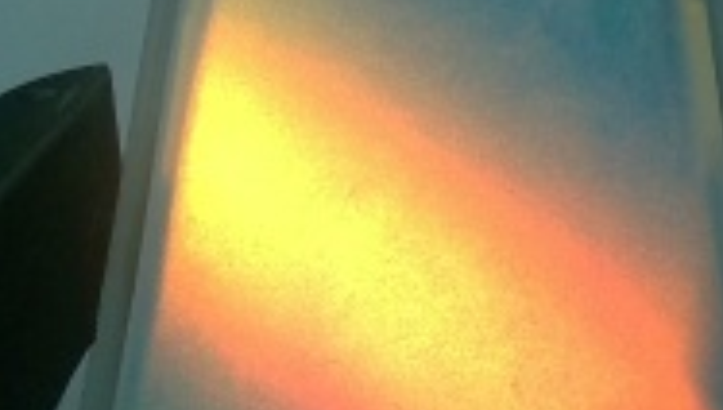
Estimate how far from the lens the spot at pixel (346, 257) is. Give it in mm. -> 85 mm
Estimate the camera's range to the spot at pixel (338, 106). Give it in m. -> 0.091 m
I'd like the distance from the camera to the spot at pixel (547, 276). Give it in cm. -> 8.4 cm
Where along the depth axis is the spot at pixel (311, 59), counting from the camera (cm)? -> 9.3 cm
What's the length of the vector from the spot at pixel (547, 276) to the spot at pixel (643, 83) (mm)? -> 25 mm
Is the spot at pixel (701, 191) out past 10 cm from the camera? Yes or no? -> No
